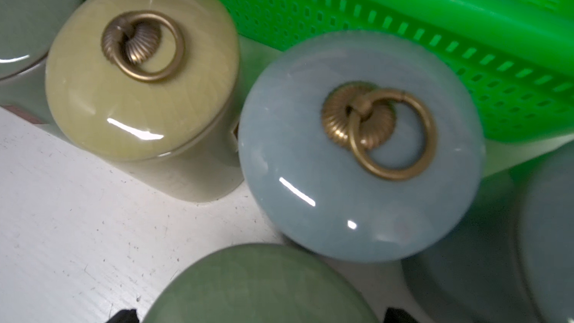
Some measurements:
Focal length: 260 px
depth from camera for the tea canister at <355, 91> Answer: 0.078m
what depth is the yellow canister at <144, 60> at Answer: 0.090m
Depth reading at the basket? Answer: 0.091m
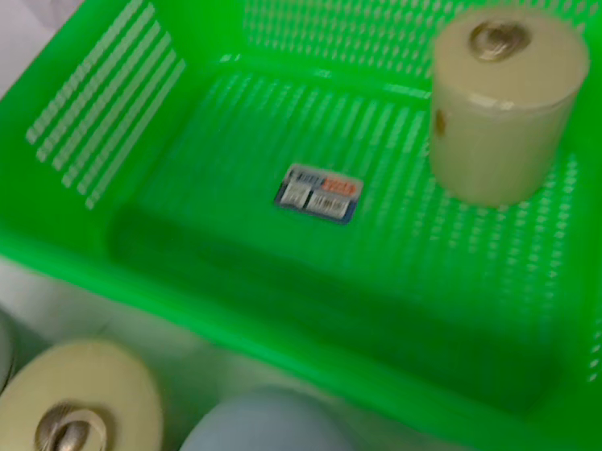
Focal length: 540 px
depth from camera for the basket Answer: 0.306m
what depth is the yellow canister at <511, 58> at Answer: 0.286m
